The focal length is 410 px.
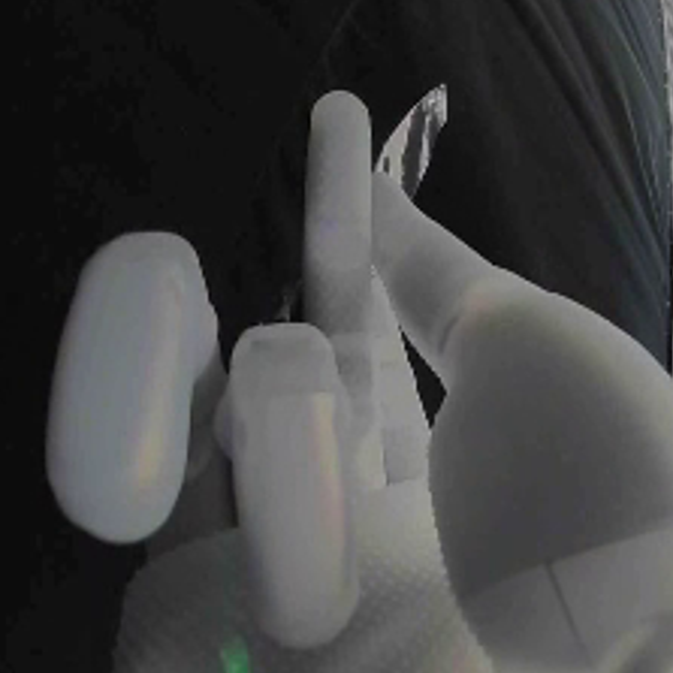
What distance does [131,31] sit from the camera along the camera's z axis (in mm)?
387

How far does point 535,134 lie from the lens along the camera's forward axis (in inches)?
28.57

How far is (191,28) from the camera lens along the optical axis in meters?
0.42

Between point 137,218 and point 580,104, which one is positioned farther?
point 580,104

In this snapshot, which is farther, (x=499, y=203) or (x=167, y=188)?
(x=499, y=203)

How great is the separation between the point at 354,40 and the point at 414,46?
0.12 meters

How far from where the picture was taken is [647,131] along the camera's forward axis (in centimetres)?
106.3

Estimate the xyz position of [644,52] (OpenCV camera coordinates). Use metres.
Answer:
(1.155, -0.902, 1.108)

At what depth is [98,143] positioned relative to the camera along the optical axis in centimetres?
38.0

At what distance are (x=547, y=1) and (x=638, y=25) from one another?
0.80 m

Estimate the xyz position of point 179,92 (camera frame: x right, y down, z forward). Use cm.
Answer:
(-18.5, -20.8, 41.7)

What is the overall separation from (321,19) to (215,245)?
0.937 ft

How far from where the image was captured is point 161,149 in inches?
16.22

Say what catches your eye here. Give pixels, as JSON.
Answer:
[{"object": "strip", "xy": [411, 137]}]

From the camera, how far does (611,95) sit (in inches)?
36.42

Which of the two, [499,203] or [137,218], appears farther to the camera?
[499,203]

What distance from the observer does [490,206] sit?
655mm

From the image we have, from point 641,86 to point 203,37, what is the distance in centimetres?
146.3
